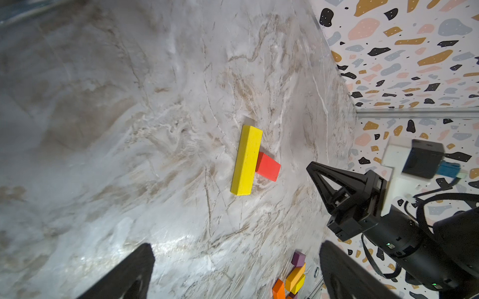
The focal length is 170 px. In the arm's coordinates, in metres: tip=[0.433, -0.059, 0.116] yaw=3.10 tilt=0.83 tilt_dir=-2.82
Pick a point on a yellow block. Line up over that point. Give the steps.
Yellow block: pixel (248, 148)
Spot straight below the gripper: (161, 194)
Offset right in the picture: about 0.111 m
Offset up in the picture: about 0.030 m
Picture right, in the arm's axes = (cos(yaw), sin(yaw)) = (cos(3.10), sin(3.10)) = (-0.999, 0.042)
Picture up, in the arm's axes = (-sin(yaw), cos(yaw)) = (-0.042, -0.999)
Move = offset right * picture right + offset up * picture up = 0.111 * (-0.999, 0.042) + 0.030 * (-0.042, -0.999) = (-0.112, -0.025) m
Goal = tip + move = (0.433, -0.059) + (-0.112, -0.025) = (0.321, -0.084) m
Distance to move = sqrt((-0.112)^2 + (-0.025)^2) = 0.115 m
Lined up already (within 0.02 m)? 0.115 >= 0.02, so no
